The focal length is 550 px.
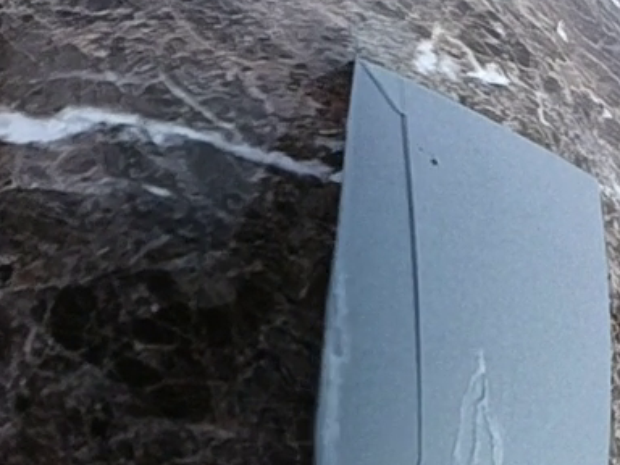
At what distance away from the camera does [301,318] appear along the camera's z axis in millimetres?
126

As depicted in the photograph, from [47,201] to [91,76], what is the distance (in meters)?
0.034

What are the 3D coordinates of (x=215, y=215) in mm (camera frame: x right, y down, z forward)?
(-22, -4, 126)

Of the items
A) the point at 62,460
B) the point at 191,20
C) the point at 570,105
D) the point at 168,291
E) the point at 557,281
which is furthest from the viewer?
the point at 570,105

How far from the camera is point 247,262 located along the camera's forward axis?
4.93 inches

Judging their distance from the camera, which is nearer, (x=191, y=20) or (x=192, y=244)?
(x=192, y=244)

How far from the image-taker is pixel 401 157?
155 mm

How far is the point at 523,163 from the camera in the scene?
180 millimetres

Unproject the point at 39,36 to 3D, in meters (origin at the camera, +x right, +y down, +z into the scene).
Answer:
(-0.066, -0.050, 0.121)

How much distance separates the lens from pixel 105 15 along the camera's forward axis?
5.15 inches

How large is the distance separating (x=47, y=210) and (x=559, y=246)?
0.155 meters

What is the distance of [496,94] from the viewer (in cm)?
18.7

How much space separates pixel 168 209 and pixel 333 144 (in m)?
0.049

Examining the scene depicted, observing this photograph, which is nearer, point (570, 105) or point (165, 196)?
point (165, 196)

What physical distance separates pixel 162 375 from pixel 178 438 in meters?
0.013

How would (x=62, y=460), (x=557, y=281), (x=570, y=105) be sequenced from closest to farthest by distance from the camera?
(x=62, y=460)
(x=557, y=281)
(x=570, y=105)

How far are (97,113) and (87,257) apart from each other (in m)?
0.035

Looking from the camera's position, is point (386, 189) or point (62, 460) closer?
point (62, 460)

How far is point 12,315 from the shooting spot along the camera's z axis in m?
0.099

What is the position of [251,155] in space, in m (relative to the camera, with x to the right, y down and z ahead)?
(-0.014, -0.019, 0.135)

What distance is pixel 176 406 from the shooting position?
4.25 inches

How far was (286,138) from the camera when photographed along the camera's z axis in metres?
0.141

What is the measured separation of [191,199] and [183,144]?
0.014 meters
